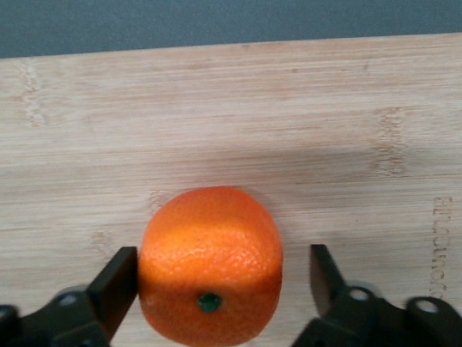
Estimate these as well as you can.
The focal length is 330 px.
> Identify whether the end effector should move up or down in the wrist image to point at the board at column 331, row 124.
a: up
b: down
a: up
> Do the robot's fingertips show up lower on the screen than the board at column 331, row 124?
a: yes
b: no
a: yes
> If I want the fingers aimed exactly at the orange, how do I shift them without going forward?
left: 0.1 in, up: 0.8 in
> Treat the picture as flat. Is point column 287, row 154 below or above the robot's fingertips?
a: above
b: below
a: above
